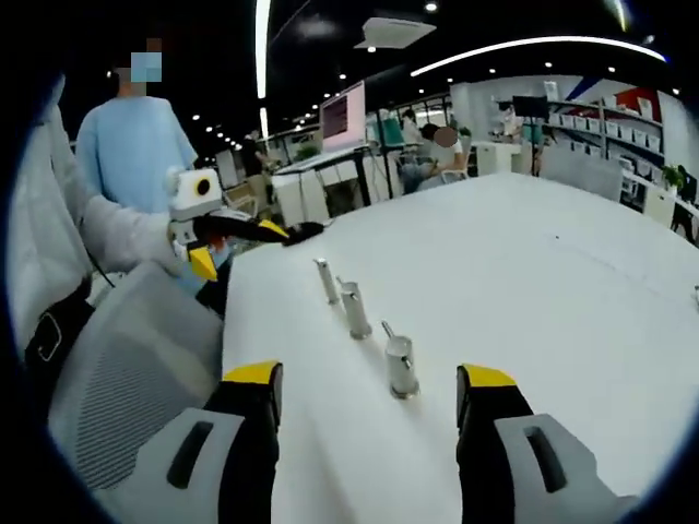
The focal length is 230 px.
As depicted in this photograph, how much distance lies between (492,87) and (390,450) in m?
6.204

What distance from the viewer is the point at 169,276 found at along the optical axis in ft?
0.833

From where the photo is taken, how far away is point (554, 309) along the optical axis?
0.204 metres

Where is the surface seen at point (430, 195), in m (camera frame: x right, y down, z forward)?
(0.212, -0.215, 0.669)

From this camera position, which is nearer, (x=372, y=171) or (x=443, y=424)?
(x=443, y=424)

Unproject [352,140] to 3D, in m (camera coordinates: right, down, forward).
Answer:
(-0.035, -0.443, 0.731)

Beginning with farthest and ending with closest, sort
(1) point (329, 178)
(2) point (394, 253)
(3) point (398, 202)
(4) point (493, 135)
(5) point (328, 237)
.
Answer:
(4) point (493, 135) → (1) point (329, 178) → (3) point (398, 202) → (5) point (328, 237) → (2) point (394, 253)

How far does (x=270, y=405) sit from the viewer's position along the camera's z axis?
2.97 inches

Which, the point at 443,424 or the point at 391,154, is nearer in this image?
the point at 443,424

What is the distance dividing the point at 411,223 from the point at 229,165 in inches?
214.90

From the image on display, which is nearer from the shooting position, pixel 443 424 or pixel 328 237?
pixel 443 424

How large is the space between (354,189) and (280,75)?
2.828 metres

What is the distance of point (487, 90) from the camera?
11.838ft

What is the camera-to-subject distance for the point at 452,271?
1.043 feet

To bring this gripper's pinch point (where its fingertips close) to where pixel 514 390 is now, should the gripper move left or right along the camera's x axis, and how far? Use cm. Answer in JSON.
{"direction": "right", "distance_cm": 5.9}

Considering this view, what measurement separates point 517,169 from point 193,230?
13.480ft

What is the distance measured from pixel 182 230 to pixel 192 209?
0.033 m

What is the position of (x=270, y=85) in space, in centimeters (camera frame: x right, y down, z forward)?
(-167.1, -327.5, 299.9)

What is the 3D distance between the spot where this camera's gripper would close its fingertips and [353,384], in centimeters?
8.6

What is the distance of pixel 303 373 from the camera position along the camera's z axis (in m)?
0.214

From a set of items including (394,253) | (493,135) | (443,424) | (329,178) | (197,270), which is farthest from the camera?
(493,135)

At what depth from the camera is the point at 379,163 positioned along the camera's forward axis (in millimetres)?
2051

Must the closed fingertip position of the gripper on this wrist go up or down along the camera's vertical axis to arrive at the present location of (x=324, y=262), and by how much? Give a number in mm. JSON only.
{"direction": "up", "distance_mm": 65}

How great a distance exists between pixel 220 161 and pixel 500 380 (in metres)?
5.886

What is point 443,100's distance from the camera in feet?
14.754

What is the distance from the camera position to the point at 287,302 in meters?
0.329

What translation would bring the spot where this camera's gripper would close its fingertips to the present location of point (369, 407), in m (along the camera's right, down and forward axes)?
(0.002, 0.060, 0.046)
